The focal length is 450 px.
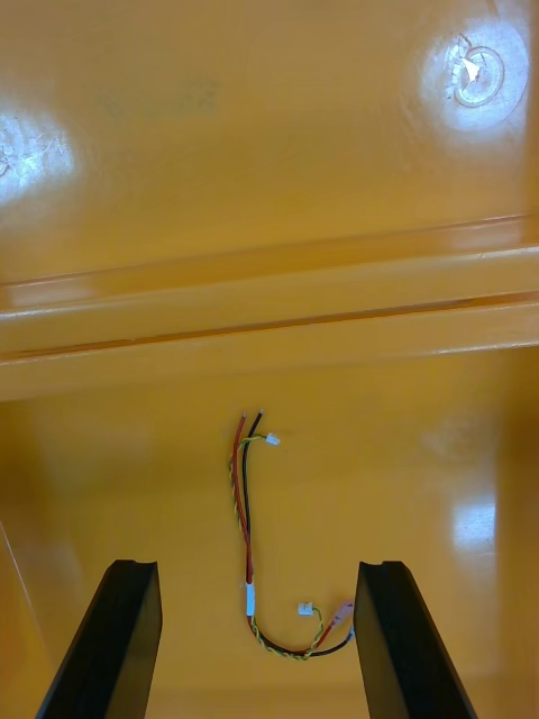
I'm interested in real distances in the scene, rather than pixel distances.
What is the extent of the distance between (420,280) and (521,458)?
0.144 m

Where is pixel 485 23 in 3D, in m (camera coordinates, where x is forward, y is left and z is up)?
(0.170, -0.087, 0.130)

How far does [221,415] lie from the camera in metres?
0.225

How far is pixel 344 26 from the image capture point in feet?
0.565

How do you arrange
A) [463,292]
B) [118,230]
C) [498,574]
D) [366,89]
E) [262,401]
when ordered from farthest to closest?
[498,574] → [262,401] → [118,230] → [366,89] → [463,292]

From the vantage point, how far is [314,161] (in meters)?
0.188

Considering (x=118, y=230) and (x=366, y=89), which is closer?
(x=366, y=89)

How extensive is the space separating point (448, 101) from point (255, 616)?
0.928 feet

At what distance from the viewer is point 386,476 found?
232mm

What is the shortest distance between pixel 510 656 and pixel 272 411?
0.214 m

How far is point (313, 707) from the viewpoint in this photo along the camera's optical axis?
0.925ft

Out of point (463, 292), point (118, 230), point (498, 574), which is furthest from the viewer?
point (498, 574)

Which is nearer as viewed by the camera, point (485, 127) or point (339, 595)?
point (485, 127)

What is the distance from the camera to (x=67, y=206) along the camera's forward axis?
19.9 centimetres

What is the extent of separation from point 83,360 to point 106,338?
1.1cm

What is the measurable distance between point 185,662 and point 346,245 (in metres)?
0.268

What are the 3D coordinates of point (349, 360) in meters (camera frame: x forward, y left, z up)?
(0.146, -0.030, 0.000)

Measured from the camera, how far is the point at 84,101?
0.185 meters

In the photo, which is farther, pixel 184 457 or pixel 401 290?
pixel 184 457

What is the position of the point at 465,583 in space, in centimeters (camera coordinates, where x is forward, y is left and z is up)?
(25.0, -11.7, -12.8)

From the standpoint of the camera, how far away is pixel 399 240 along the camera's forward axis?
0.625ft

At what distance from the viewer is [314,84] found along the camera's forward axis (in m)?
0.179

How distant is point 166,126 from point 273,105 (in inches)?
1.80
